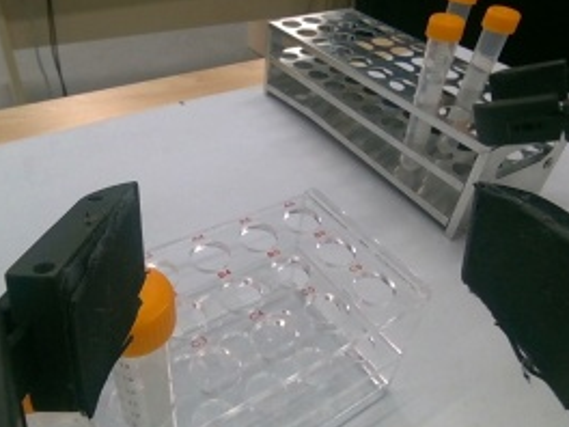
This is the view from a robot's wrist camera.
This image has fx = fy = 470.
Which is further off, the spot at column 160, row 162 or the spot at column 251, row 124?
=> spot at column 251, row 124
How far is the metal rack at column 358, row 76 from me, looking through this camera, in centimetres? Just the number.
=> 34.9
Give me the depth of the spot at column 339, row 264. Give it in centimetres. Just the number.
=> 19.7
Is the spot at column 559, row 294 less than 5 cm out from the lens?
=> nope
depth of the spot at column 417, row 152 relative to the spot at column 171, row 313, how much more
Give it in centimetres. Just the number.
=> 21.5
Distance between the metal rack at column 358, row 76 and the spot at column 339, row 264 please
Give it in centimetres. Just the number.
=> 19.8
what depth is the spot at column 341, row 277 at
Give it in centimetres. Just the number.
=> 19.2
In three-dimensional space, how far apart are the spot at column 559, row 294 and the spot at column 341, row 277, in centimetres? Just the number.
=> 11.2
